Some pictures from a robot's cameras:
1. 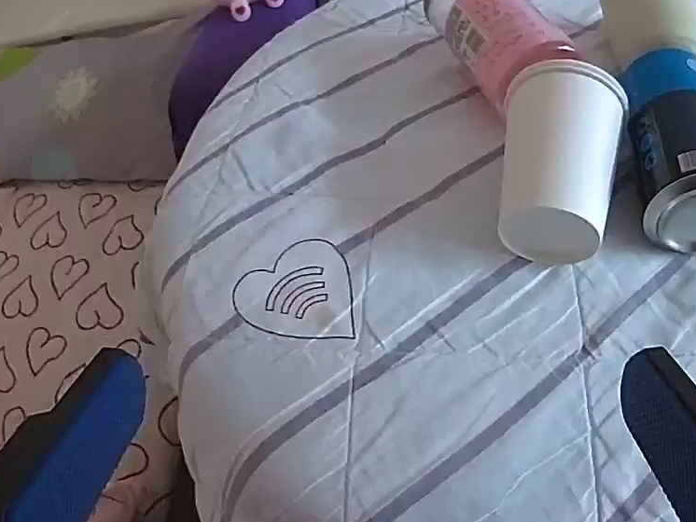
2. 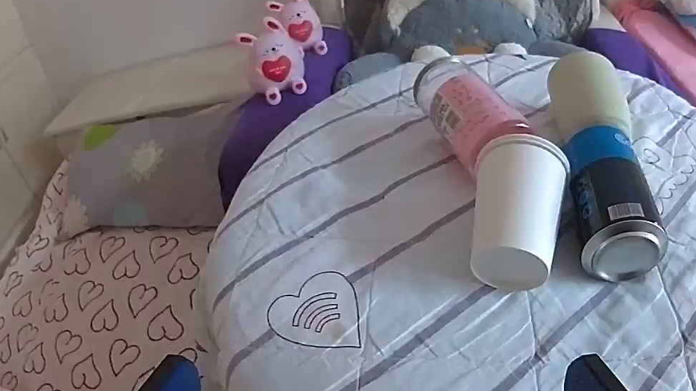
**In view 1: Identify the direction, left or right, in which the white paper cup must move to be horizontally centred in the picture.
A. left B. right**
A. left

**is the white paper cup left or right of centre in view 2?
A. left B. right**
B. right

